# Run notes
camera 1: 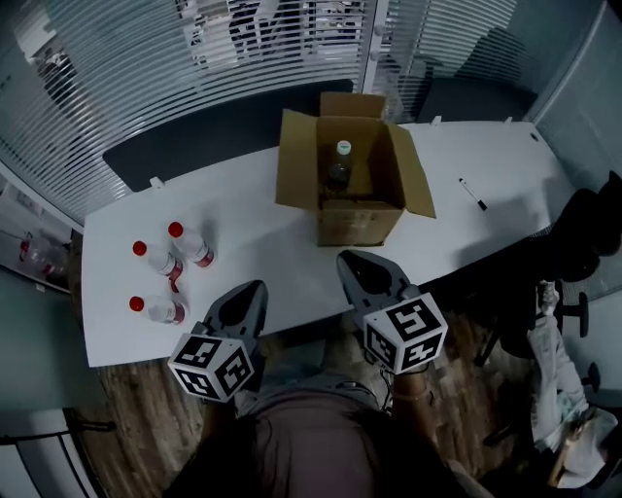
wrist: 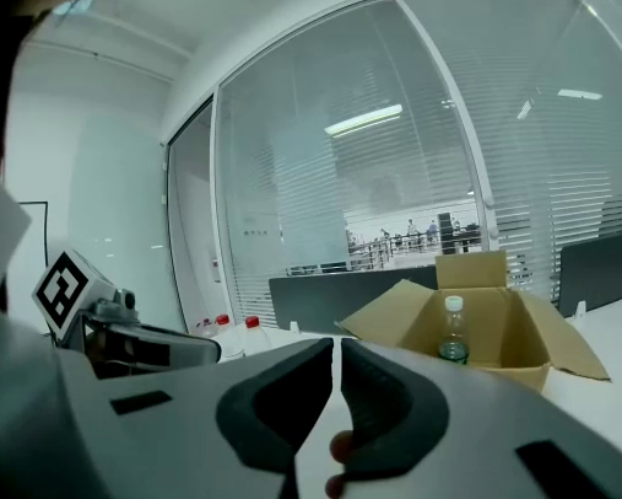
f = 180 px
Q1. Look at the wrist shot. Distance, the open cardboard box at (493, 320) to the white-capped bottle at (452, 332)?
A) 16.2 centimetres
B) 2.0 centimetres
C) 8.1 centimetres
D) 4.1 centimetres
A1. A)

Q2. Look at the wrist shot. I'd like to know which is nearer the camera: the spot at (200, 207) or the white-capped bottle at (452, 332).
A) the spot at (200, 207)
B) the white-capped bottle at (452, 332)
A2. B)

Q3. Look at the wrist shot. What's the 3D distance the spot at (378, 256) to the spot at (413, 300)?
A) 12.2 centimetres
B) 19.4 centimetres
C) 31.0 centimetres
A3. C)

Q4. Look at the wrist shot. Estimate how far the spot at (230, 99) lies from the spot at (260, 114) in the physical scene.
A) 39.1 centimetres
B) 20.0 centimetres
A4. A)

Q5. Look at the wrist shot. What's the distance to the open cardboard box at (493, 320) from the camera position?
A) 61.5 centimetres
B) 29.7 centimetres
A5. B)

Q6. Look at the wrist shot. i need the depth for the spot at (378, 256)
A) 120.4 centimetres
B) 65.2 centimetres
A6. B)

